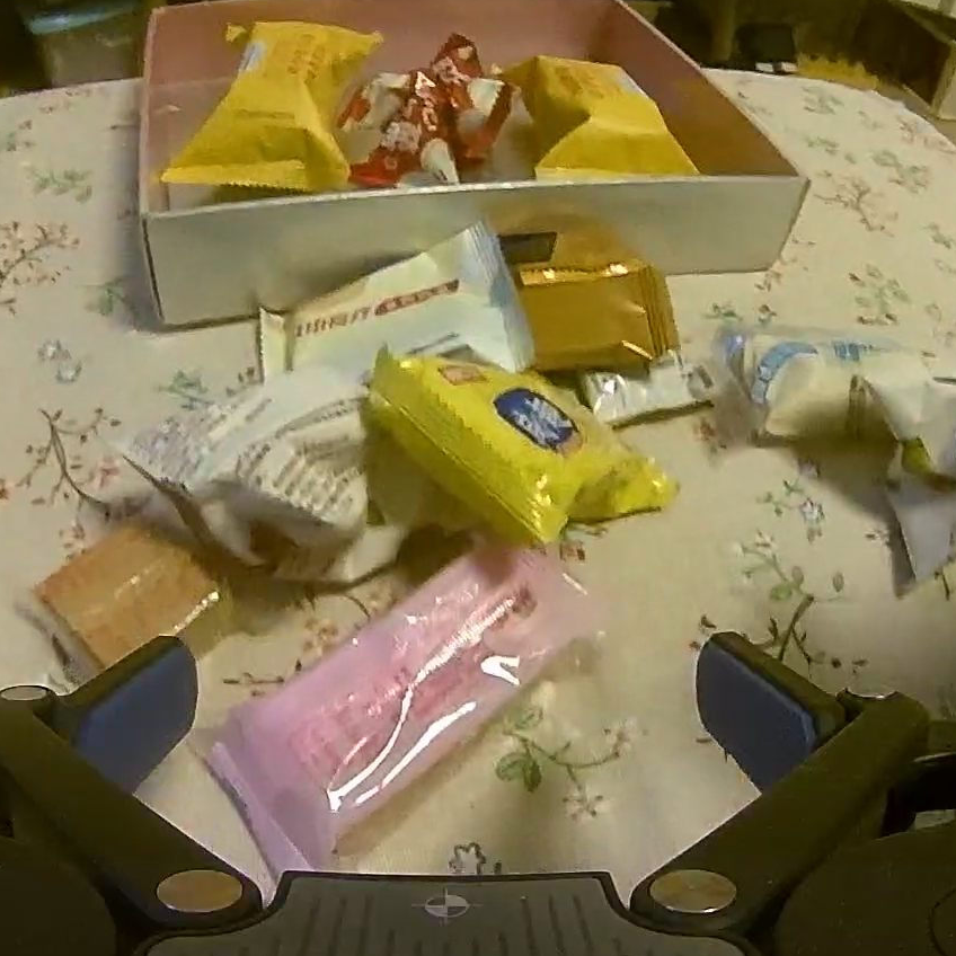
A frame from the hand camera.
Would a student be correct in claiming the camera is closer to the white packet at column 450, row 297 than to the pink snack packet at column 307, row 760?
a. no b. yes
a. no

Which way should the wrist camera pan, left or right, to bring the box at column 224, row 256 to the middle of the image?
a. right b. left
b. left

